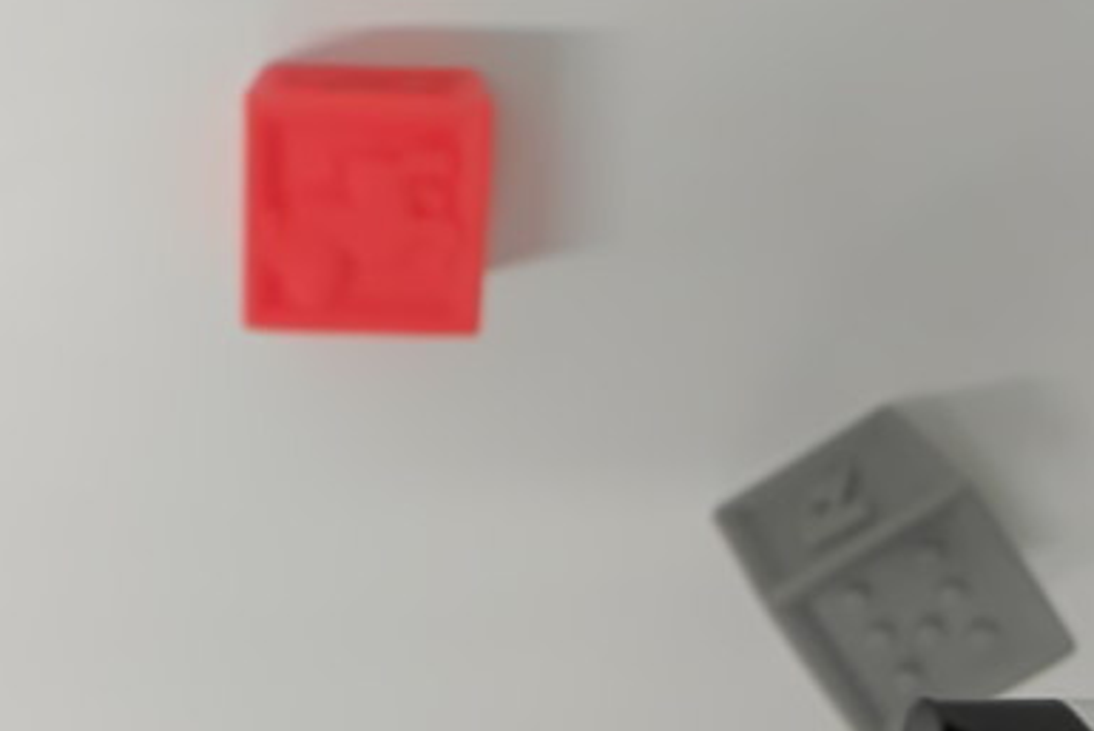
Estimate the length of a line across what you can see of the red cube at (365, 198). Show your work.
True size ≈ 5.3 cm
Edges: (249, 197), (488, 201)
Apparent size = √((488 − 249)² + (201 − 197)²) = 239 px
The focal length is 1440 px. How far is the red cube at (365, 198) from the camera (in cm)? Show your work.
Distance = focal length × true size / apparent size = 1440 × 5.3 / 239 = 31.9 cm
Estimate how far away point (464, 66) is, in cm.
35.8
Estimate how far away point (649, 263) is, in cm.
37.1
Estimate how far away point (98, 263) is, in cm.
37.4
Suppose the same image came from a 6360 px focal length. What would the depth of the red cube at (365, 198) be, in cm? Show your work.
Distance = focal length × true size / apparent size = 6360 × 5.3 / 239 = 141.0 cm
